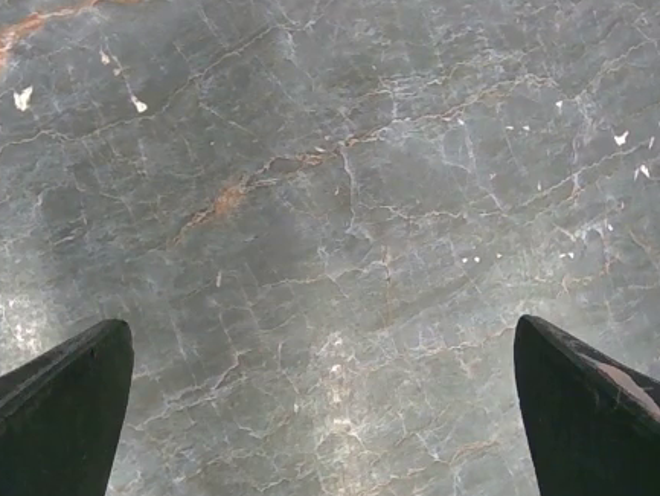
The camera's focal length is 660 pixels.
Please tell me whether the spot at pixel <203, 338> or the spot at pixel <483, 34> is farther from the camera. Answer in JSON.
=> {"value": "spot at pixel <483, 34>"}
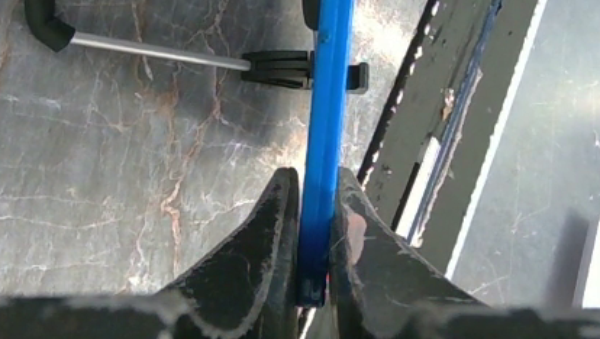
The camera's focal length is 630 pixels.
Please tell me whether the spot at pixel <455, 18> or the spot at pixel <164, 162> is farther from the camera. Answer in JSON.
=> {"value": "spot at pixel <455, 18>"}
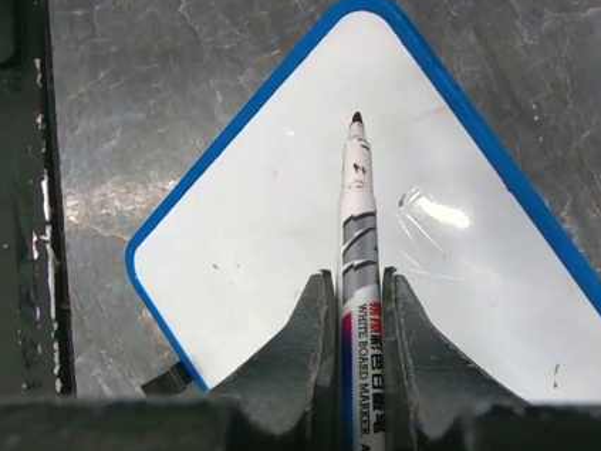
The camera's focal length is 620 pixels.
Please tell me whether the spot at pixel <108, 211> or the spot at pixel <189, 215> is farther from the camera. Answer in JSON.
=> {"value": "spot at pixel <108, 211>"}
